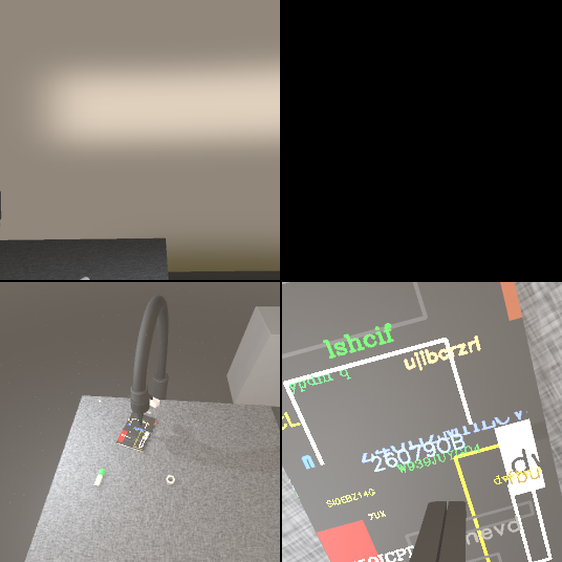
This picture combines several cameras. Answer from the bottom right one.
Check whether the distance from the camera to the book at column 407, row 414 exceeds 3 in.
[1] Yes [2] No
1
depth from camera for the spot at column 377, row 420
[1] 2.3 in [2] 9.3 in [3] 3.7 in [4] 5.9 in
4
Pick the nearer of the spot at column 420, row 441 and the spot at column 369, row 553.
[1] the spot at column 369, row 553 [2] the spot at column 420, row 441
2
